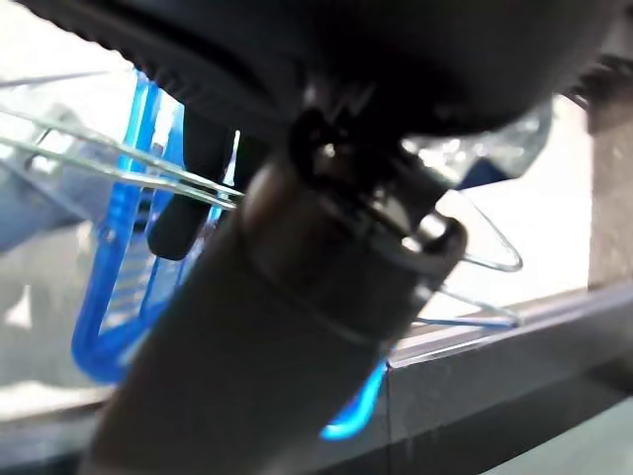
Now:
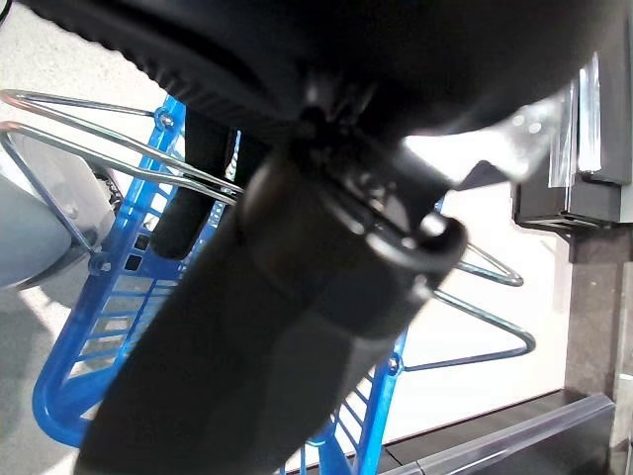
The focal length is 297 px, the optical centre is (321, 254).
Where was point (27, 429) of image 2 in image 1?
out of view
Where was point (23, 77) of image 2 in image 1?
out of view
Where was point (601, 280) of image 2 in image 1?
out of view
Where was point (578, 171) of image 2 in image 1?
out of view
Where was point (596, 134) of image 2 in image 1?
out of view
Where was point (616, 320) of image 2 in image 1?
out of view
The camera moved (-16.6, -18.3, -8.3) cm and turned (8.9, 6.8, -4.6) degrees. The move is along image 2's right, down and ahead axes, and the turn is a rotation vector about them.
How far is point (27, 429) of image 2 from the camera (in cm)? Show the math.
Same point in image 1: out of view, so can't triangulate
Estimated depth ≈ 38.2 cm
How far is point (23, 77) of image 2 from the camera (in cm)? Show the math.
Same point in image 1: out of view, so can't triangulate
Estimated depth ≈ 38.3 cm
